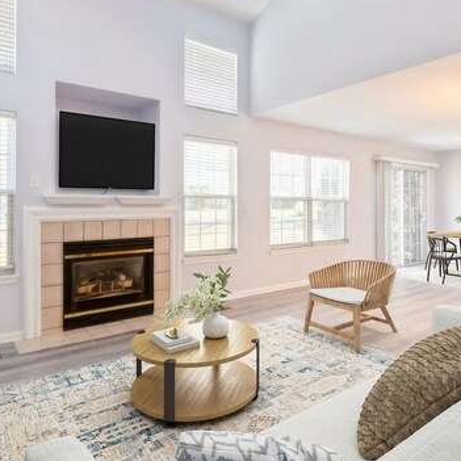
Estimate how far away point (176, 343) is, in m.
2.48
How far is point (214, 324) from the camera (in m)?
2.63
